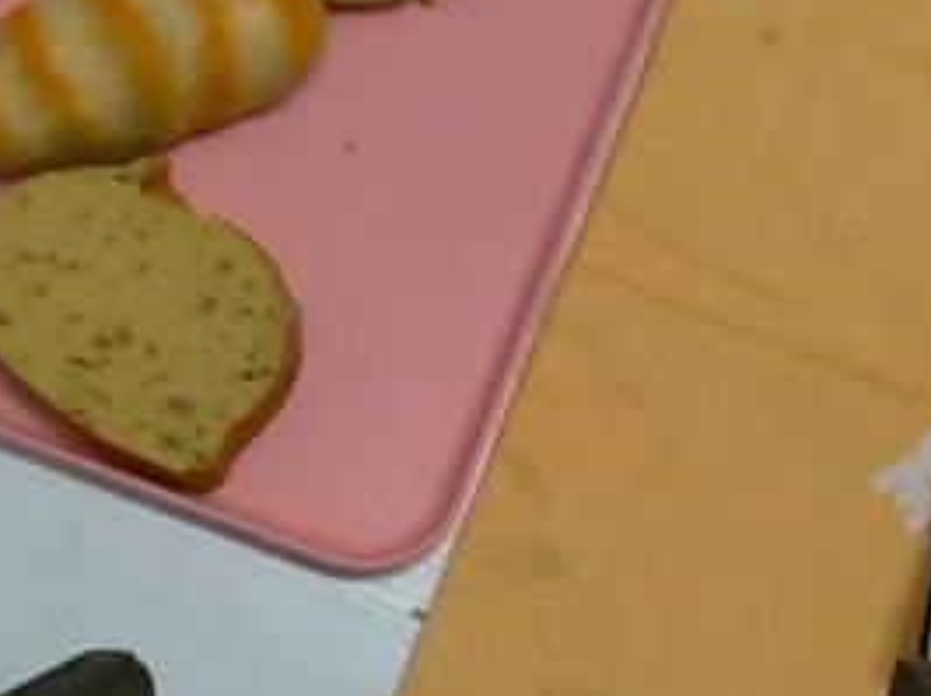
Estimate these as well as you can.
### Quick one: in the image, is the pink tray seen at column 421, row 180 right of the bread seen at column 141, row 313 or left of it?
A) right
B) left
A)

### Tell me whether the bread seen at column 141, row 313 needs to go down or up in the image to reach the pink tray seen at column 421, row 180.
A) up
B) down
A)

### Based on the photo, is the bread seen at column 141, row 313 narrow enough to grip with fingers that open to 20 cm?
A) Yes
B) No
A)

